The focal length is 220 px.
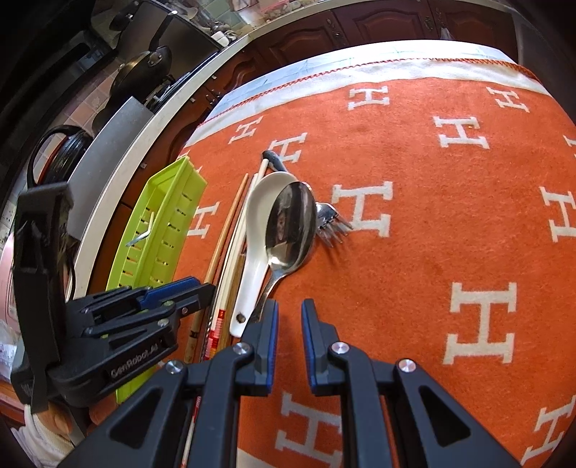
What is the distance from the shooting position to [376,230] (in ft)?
0.435

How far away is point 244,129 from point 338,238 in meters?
0.234

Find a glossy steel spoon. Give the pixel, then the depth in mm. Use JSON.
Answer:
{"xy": [290, 223], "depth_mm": 144}

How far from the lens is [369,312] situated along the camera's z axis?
11.6 cm

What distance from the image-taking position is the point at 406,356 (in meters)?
0.095

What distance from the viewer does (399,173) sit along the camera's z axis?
0.457ft

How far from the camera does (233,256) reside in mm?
180

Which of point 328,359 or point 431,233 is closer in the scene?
point 328,359

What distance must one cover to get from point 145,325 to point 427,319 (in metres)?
0.158

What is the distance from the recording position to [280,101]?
27.1cm

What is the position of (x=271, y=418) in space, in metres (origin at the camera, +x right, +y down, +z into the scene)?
(-0.011, 0.112, 0.113)

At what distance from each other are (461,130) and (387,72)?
0.478 ft

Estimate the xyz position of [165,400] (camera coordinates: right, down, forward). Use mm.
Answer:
(-39, 48, 49)

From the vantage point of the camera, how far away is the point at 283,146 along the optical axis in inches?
8.53

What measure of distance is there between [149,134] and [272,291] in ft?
1.480

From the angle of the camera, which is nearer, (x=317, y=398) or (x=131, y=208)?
(x=317, y=398)

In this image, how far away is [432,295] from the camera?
0.101m

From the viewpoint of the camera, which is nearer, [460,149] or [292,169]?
[460,149]
